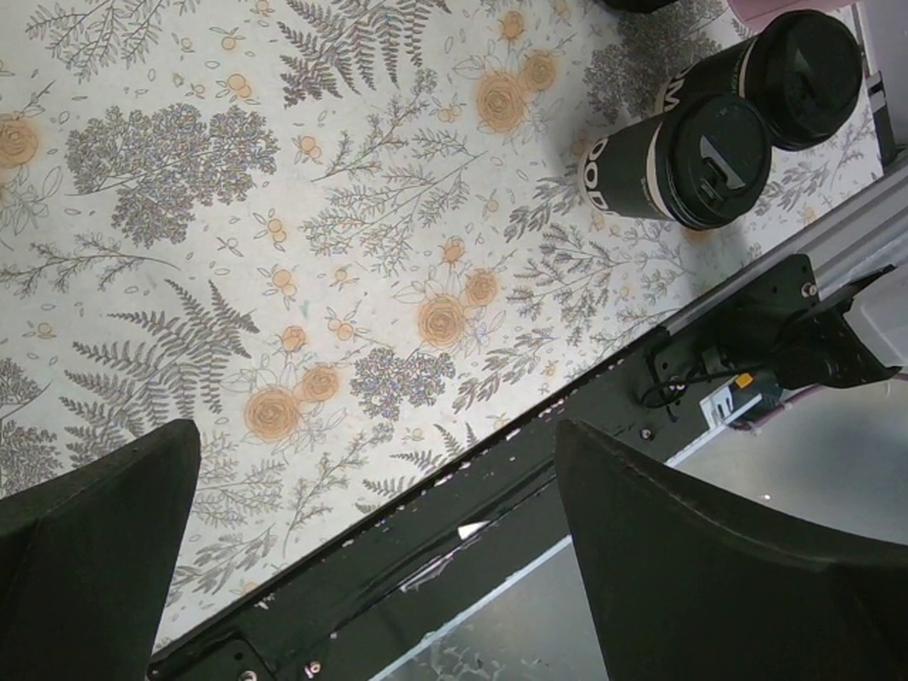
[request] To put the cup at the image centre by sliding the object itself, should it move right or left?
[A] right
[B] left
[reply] B
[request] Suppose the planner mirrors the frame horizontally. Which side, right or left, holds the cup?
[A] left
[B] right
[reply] A
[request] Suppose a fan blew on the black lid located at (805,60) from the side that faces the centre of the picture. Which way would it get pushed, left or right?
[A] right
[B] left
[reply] A
